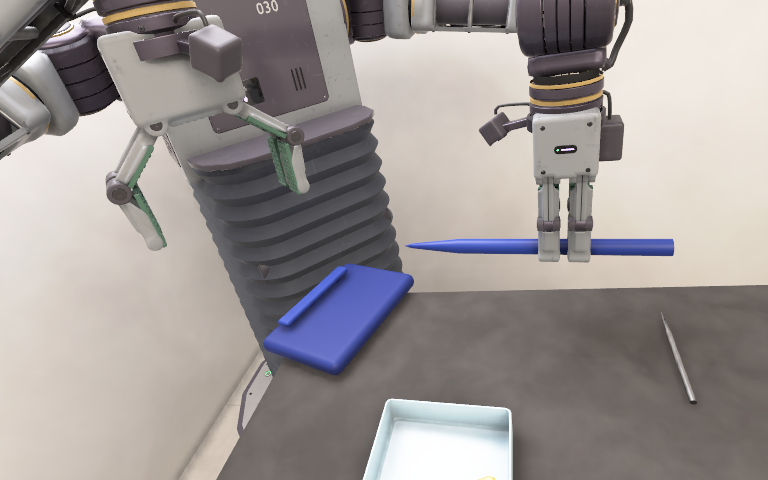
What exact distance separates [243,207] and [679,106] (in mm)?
1019

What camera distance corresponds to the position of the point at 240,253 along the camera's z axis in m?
0.710

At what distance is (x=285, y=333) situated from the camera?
0.563 m

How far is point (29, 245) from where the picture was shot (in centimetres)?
92.8

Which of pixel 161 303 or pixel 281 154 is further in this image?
pixel 161 303

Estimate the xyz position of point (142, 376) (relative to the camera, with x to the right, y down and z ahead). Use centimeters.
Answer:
(-67.3, 38.0, 119.0)

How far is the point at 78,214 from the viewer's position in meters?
1.038

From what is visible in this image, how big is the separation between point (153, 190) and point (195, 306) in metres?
0.396

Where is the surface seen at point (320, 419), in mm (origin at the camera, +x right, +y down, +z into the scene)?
(-68, 193, 459)

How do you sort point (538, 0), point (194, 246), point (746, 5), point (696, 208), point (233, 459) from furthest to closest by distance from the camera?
point (194, 246), point (696, 208), point (746, 5), point (233, 459), point (538, 0)

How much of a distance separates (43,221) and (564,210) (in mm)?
1298

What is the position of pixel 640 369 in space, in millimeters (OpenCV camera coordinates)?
(263, 133, 437)

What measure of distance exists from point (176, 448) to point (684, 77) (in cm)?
168.8

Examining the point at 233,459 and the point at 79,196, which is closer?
the point at 233,459

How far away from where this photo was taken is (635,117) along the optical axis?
104.5cm

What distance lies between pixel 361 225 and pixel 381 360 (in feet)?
0.981

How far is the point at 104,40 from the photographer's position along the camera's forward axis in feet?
0.890

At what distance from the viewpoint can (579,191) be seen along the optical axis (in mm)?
408

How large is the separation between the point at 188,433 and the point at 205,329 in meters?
0.322

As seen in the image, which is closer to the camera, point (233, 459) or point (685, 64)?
point (233, 459)

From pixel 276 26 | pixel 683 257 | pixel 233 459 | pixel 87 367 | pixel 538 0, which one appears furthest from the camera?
pixel 683 257

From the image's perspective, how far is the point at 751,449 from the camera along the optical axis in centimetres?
35.0

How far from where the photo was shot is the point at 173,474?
1277 mm
